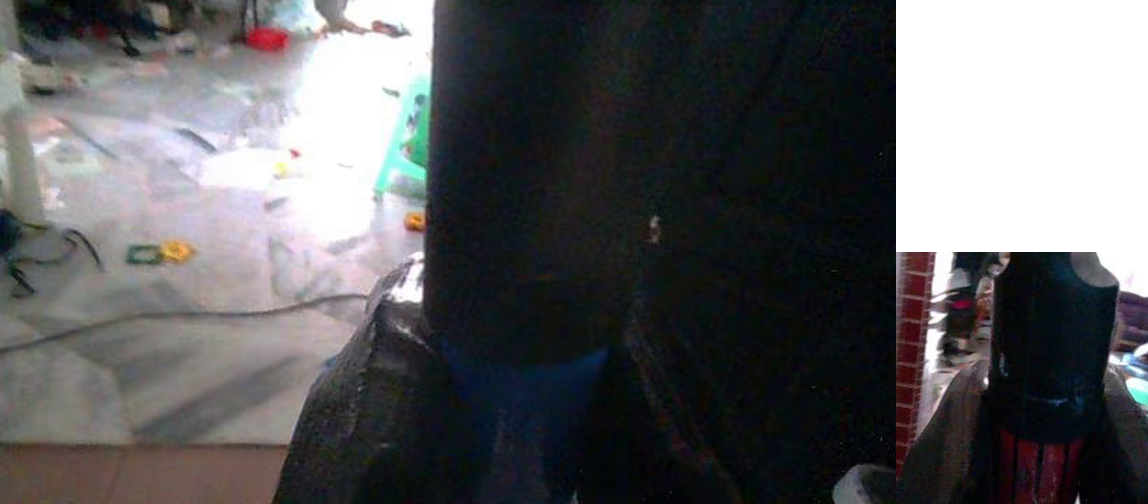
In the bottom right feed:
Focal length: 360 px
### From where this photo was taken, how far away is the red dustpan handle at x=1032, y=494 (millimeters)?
74 mm

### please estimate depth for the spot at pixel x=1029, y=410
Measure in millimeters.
66 mm

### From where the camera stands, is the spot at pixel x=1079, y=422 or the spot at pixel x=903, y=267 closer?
the spot at pixel x=1079, y=422

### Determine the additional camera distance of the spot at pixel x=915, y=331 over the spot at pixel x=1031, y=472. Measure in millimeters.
638 mm

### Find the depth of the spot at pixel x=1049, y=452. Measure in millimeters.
71 mm

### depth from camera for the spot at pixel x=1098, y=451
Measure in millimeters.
67 mm

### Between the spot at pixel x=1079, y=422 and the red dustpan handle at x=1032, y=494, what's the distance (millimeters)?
19 mm

